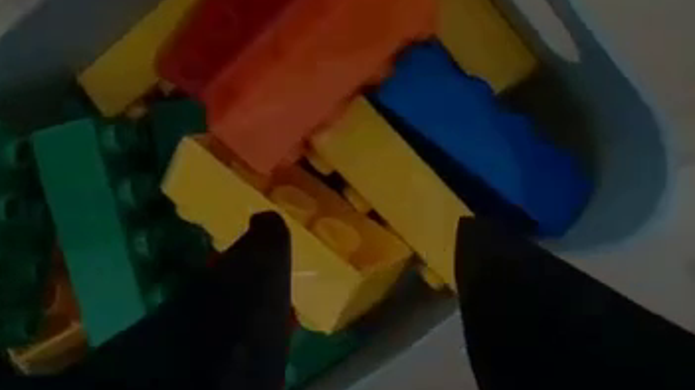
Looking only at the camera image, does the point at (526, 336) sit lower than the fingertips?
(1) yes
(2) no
(1) yes
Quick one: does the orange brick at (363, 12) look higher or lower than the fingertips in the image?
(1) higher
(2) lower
(1) higher
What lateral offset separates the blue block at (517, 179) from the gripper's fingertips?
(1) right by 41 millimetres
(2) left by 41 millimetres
(1) right by 41 millimetres
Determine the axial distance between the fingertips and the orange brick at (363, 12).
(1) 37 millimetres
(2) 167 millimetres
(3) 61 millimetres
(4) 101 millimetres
(3) 61 millimetres
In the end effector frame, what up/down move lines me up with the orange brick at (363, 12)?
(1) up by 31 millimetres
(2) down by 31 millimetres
(1) up by 31 millimetres
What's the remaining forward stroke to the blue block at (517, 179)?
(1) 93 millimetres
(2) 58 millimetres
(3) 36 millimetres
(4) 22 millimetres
(2) 58 millimetres
